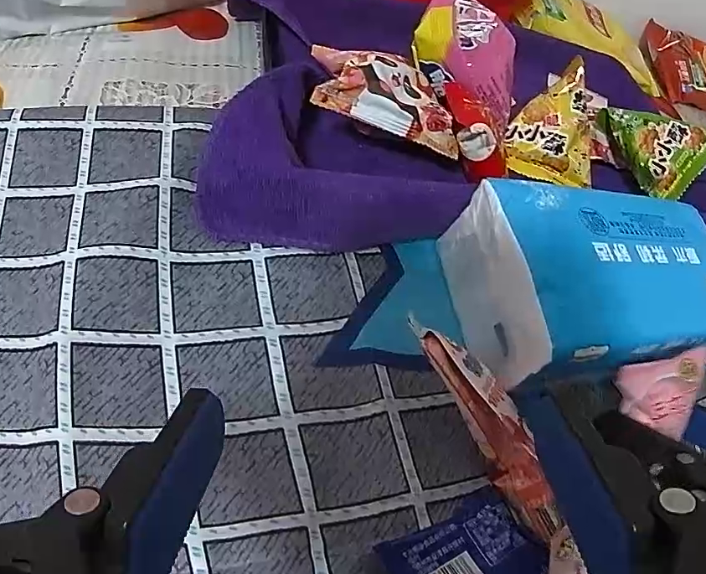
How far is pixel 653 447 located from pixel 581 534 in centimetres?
12.0

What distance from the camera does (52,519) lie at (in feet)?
0.22

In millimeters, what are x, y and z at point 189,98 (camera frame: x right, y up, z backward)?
(-97, 109, -278)

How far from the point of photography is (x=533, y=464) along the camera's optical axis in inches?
7.08

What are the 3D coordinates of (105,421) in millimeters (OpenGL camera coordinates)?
(-91, -50, -170)

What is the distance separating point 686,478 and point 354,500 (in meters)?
0.12

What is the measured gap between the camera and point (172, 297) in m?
0.21

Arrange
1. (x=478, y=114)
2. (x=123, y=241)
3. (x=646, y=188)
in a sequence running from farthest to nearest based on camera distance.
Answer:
(x=646, y=188) → (x=478, y=114) → (x=123, y=241)

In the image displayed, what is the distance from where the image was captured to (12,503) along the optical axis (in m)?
0.14

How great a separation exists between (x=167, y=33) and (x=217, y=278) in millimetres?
205

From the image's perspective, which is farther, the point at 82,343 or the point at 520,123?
the point at 520,123

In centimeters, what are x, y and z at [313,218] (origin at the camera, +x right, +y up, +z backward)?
(-1.7, 3.0, -22.3)

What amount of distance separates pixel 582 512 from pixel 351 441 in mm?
122

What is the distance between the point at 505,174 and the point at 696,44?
50.5 cm

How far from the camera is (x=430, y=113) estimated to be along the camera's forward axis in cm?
24.6

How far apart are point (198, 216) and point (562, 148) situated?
8.62 inches

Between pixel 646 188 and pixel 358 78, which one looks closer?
pixel 358 78

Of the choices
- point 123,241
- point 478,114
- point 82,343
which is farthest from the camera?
point 478,114

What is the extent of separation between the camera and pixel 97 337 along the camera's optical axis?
0.18m

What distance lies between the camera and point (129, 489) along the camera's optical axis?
3.02 inches

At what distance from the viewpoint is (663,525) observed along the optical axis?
64 millimetres

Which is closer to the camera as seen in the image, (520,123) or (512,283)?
(512,283)

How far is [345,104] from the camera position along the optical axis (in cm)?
23.6
